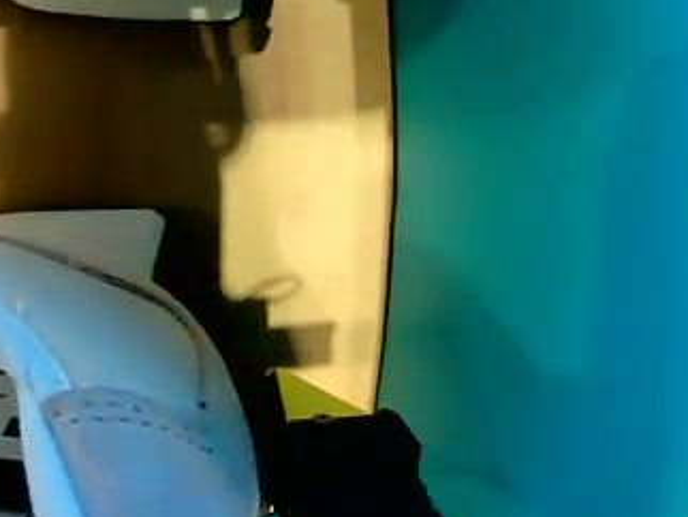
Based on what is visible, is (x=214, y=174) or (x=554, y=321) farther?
(x=214, y=174)

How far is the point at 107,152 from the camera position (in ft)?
0.399

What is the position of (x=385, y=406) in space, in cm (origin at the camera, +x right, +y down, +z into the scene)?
(1.8, 5.7, 17.0)

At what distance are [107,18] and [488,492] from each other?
0.183 m

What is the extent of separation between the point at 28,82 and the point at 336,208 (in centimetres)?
11.1

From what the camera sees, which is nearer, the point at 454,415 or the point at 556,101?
the point at 556,101

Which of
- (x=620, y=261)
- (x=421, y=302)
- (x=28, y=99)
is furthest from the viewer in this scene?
(x=421, y=302)

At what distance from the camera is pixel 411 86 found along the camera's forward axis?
5.87 inches

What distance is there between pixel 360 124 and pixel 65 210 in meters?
0.103

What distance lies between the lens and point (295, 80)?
143mm

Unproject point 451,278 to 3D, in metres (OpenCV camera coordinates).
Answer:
(0.033, 0.007, 0.135)

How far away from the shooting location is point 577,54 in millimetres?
84

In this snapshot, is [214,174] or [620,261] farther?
[214,174]

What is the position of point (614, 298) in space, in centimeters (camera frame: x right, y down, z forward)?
(5.6, 1.0, 8.0)

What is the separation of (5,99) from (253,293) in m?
0.104

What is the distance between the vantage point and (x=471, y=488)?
0.118 meters

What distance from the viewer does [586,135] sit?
0.086m

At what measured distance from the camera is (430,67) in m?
0.138

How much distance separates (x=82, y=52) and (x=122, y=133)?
0.031 m

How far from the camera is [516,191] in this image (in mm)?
109

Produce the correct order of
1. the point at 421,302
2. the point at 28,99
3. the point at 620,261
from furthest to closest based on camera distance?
1. the point at 421,302
2. the point at 28,99
3. the point at 620,261

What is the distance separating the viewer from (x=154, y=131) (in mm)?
127
